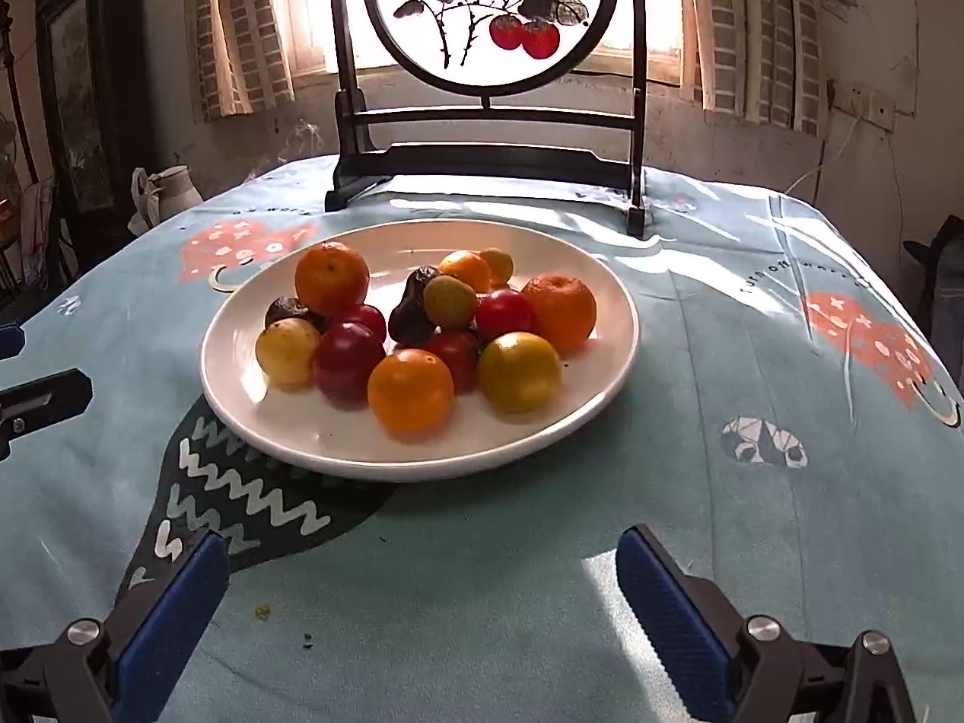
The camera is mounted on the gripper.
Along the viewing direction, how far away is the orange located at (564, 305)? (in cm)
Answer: 23.9 cm
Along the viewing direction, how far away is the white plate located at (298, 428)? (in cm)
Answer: 23.2 cm
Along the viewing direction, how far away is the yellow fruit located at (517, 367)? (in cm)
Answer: 20.7 cm
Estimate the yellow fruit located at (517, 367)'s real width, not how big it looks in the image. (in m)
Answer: 0.039 m
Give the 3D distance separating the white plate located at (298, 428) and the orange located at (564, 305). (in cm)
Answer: 15.3 cm
